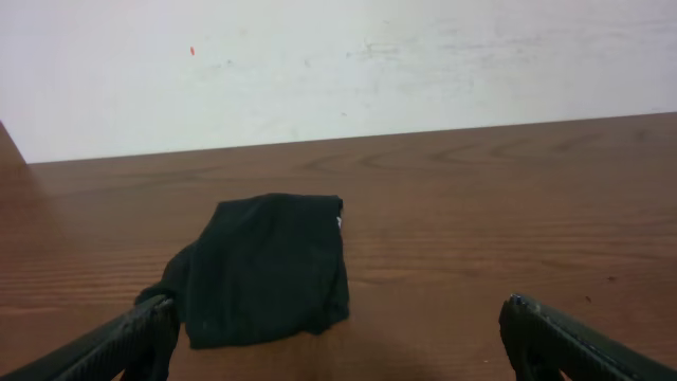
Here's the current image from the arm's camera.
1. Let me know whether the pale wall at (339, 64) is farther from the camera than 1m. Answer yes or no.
no
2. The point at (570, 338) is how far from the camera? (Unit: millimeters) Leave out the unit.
70
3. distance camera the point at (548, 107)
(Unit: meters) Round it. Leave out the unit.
0.59
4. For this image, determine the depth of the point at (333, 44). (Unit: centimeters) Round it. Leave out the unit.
52
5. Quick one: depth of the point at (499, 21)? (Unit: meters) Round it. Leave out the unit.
0.52
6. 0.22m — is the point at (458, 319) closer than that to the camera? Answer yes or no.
no
